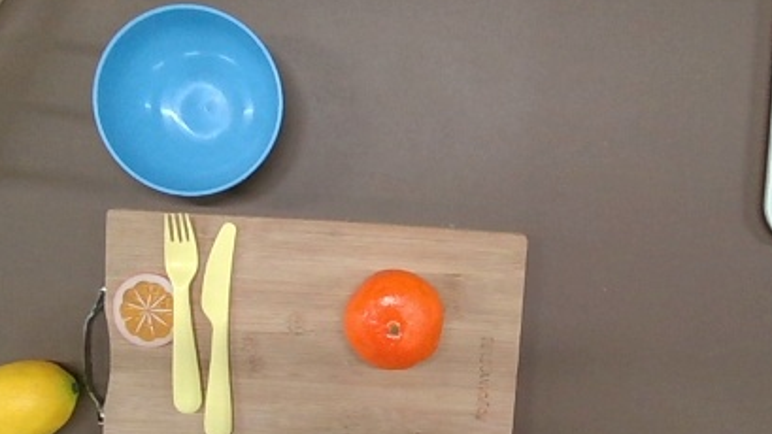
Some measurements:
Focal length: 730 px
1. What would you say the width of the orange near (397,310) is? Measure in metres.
I'd say 0.07 m.
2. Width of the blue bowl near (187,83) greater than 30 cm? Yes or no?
no
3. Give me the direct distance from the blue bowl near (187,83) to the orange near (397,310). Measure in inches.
I'd say 9 in.
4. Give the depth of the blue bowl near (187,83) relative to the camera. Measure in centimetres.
Close to 56 cm.
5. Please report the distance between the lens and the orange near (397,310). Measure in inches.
About 21 in from the camera.
